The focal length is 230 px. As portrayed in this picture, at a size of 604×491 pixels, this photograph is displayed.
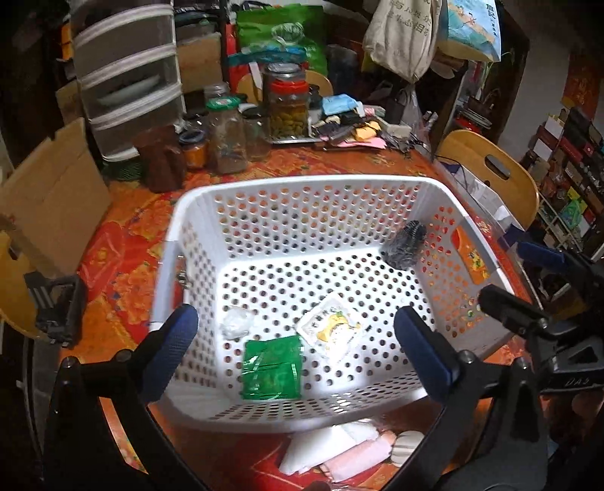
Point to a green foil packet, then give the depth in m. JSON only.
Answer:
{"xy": [272, 368], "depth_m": 0.208}

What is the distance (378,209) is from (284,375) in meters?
0.220

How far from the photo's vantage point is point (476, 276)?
0.631 feet

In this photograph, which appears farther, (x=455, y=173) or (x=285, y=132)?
(x=455, y=173)

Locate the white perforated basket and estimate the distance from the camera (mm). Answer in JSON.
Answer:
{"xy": [302, 181], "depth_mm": 230}

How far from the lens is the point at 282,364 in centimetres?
21.1

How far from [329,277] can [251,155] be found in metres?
0.303

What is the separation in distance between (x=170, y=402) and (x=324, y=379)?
16.0 cm

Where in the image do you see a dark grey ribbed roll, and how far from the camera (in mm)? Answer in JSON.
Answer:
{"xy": [403, 246], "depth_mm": 272}

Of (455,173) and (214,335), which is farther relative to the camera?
(455,173)

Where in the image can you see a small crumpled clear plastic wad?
(236, 323)

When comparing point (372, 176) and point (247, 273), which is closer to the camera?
point (372, 176)

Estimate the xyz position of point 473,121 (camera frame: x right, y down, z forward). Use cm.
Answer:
(151.1, -99.0, 135.4)

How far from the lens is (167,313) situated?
138 millimetres

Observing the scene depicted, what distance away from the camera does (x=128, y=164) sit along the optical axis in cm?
39.6

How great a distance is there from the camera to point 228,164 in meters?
0.415

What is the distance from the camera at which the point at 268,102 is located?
18.38 inches

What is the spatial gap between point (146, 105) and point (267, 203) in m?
0.362

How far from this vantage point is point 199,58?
58.4 cm

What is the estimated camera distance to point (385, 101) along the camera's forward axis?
30.34 inches

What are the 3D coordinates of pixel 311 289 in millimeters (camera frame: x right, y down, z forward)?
(19, 62, 275)
